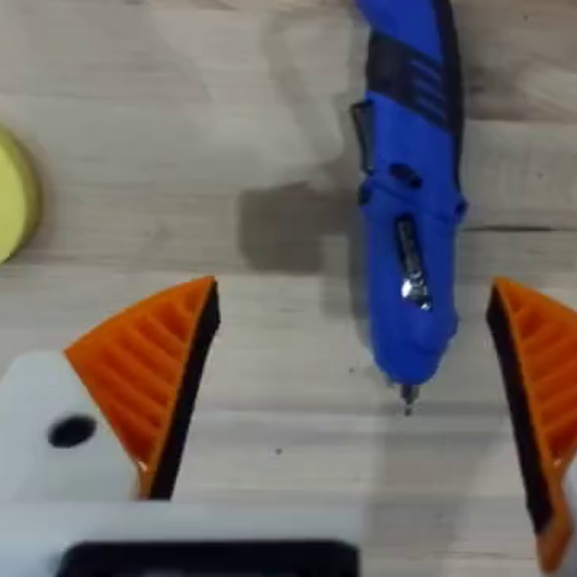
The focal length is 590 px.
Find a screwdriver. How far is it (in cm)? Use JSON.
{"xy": [406, 210], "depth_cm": 29.7}
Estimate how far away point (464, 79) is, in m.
0.320
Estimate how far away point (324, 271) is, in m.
0.344
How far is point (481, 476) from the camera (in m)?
0.384
